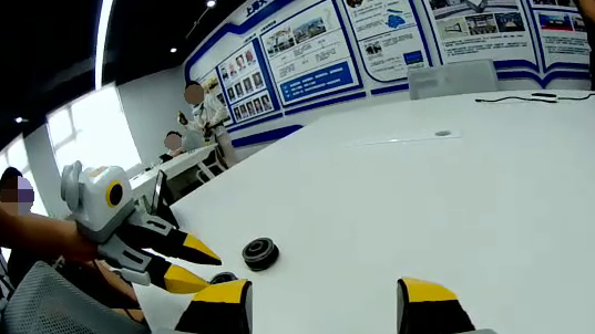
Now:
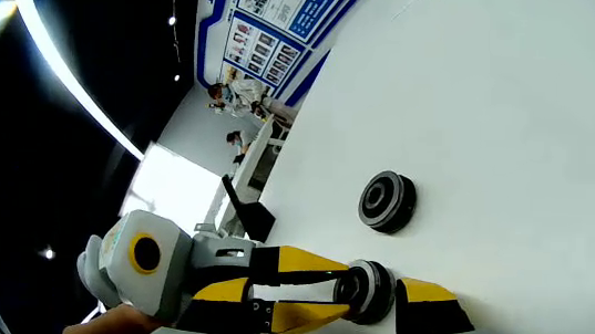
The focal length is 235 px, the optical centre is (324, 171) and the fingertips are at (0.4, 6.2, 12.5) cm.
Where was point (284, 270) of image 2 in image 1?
[186, 245]
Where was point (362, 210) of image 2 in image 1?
[246, 249]
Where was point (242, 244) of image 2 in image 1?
[165, 224]
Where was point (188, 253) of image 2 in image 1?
[129, 213]
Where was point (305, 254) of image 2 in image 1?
[201, 244]
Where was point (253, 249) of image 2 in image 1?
[171, 228]
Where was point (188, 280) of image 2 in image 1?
[121, 228]
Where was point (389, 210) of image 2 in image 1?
[258, 256]
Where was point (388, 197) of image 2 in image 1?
[262, 250]
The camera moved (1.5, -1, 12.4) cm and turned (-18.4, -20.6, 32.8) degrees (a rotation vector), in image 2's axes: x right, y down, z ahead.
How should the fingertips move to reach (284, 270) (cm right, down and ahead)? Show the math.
Same point in image 1: (186, 245)
Lens distortion: too large to triangulate
Estimated depth ≈ 14.0 cm
Right of the camera ≈ -2.6 cm
Down from the camera ≈ 6.4 cm
From the fingertips = (right, down, depth) − fingertips = (-2.6, 6.4, 14.0) − (0.4, 6.2, 12.5) = (-3.0, 0.2, 1.5) cm
Would closing now pinch that exact spot? maybe
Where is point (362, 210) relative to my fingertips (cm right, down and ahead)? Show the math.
Same point in image 1: (246, 249)
Lens distortion: too large to triangulate
Estimated depth ≈ 16.8 cm
Right of the camera = (x − centre x) × depth / focal length = (362 − 324) × 16.8 / 235 = 2.7 cm
Down from the camera = (y − centre y) × depth / focal length = (210 − 171) × 16.8 / 235 = 2.8 cm
From the fingertips = (right, down, depth) − fingertips = (2.7, 2.8, 16.8) − (0.4, 6.2, 12.5) = (2.3, -3.4, 4.3) cm
Would closing now pinch that exact spot? no
